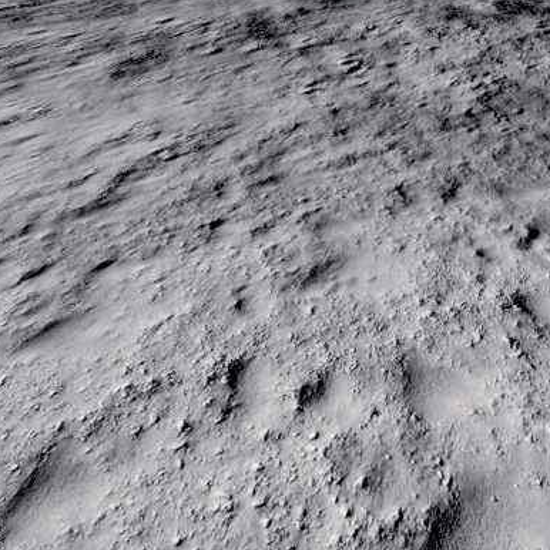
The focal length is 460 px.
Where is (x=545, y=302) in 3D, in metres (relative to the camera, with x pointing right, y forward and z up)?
(3.88, 6.35, -0.39)

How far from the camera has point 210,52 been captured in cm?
2190

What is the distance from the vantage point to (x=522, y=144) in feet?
37.3

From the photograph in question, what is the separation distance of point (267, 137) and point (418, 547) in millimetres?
11237

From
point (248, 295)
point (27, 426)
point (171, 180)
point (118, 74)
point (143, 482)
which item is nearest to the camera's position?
point (143, 482)

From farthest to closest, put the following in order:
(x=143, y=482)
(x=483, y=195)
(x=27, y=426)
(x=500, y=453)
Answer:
(x=483, y=195)
(x=27, y=426)
(x=143, y=482)
(x=500, y=453)

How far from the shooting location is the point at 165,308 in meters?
7.31

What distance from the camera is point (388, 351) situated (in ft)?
19.6

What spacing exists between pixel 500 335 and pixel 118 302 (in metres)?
5.68

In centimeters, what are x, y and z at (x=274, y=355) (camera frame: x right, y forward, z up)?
(2, 618, -101)

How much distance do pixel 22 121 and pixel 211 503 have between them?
1657 cm

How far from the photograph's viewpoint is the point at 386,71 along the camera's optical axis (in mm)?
17607

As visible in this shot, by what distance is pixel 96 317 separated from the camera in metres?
7.35

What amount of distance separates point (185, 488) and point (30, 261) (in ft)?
19.8

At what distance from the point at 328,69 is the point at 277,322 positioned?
15242 mm

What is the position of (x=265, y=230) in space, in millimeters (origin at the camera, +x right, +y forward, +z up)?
(-160, 9024, 924)

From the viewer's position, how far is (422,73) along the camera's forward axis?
675 inches

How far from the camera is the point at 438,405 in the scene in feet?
17.1

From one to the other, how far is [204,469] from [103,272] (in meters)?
4.58

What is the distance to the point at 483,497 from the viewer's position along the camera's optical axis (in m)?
4.34

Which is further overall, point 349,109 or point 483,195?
point 349,109

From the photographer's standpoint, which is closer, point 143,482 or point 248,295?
point 143,482

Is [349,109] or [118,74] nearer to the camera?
[349,109]
